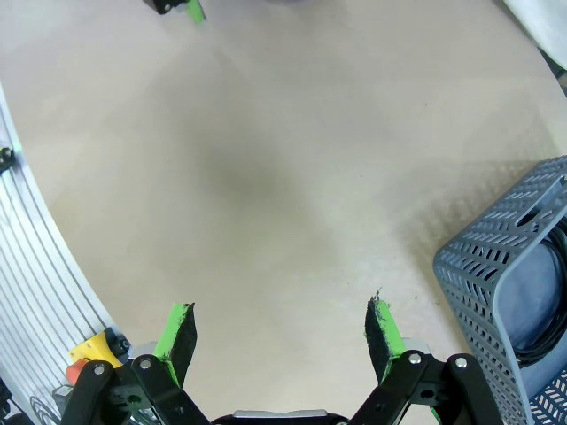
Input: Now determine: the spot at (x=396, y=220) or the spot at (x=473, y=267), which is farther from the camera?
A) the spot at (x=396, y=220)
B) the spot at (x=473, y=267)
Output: A) the spot at (x=396, y=220)
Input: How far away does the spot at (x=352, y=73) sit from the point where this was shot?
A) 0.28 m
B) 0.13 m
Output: A) 0.28 m
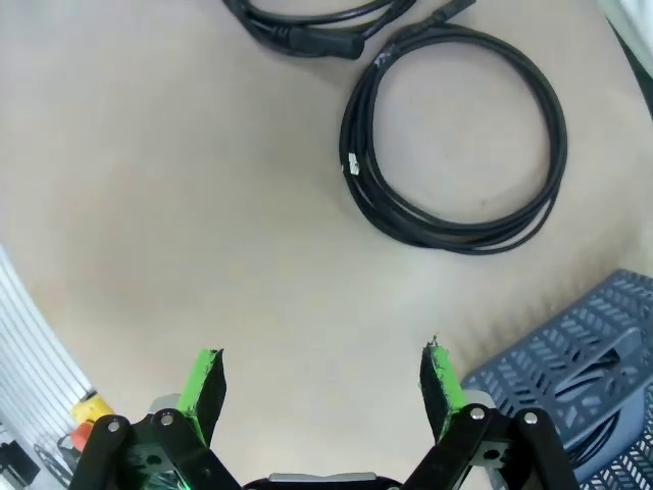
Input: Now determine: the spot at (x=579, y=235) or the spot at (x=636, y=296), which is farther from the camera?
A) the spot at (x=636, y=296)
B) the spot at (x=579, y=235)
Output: B) the spot at (x=579, y=235)
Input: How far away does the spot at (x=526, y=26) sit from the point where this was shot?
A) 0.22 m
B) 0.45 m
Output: A) 0.22 m
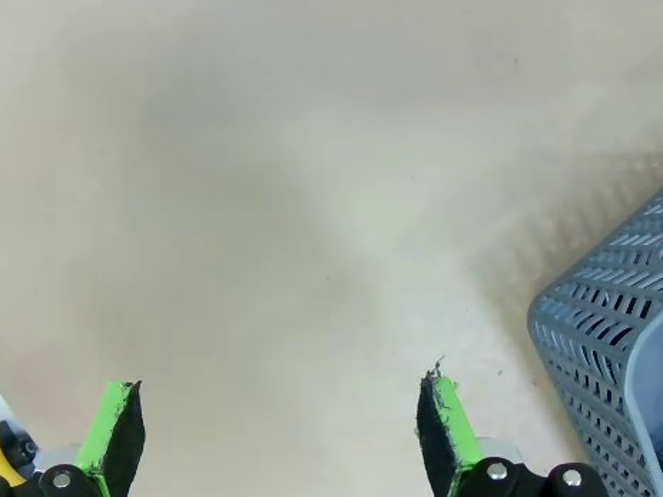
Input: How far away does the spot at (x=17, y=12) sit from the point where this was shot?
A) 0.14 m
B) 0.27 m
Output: B) 0.27 m
